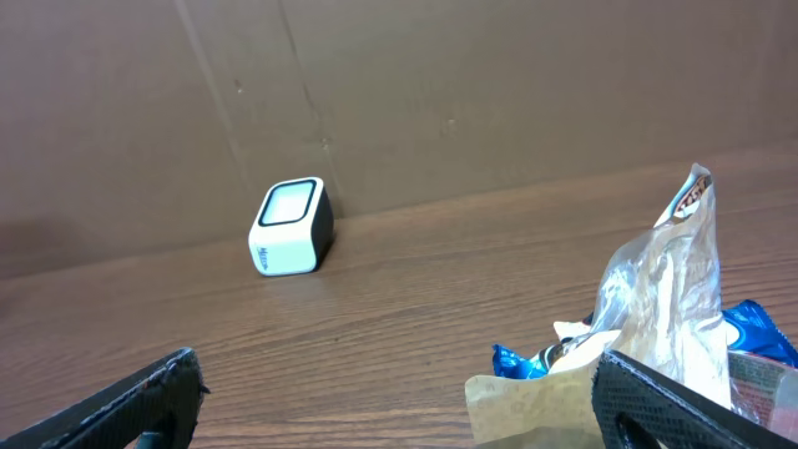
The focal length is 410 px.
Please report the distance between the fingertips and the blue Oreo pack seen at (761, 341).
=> About 283mm
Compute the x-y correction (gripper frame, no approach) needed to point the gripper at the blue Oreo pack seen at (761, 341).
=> Right: 230mm, then down: 102mm
